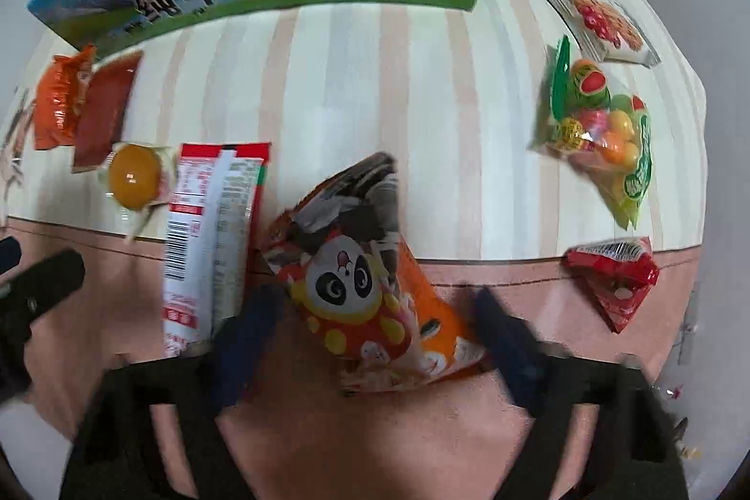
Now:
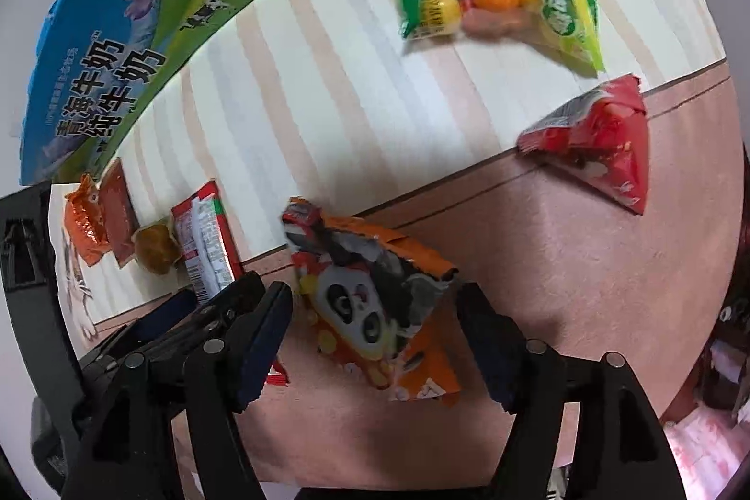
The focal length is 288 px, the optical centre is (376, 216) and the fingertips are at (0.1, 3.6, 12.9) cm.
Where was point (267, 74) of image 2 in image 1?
[396, 88]
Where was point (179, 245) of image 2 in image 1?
[172, 190]
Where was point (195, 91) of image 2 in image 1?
[294, 45]
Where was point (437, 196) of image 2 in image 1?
[497, 272]
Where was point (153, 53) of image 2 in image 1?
out of view
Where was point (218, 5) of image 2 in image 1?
out of view
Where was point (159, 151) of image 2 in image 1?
[208, 76]
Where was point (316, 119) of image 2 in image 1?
[431, 161]
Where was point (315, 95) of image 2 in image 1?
[445, 137]
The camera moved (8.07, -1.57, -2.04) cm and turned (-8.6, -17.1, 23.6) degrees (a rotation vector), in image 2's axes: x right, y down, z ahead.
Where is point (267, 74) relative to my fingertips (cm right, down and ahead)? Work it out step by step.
In image 1: (396, 88)
Lens distortion: too large to triangulate
Depth ≈ 14.0 cm
Right of the camera ≈ -6.1 cm
Down from the camera ≈ -8.0 cm
From the fingertips = (right, down, depth) - fingertips = (-6.1, -8.0, 14.0) - (0.1, 3.6, 12.9) = (-6.2, -11.6, 1.1) cm
Would closing now pinch that exact spot? no
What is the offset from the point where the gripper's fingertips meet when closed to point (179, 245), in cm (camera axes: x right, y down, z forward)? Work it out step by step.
In image 1: (172, 190)
Lens distortion: too large to triangulate
Depth ≈ 18.6 cm
Right of the camera ≈ -15.3 cm
Down from the camera ≈ 2.3 cm
From the fingertips = (right, down, depth) - fingertips = (-15.3, 2.3, 18.6) - (0.1, 3.6, 12.9) = (-15.4, -1.3, 5.7) cm
Would closing now pinch that exact spot? no
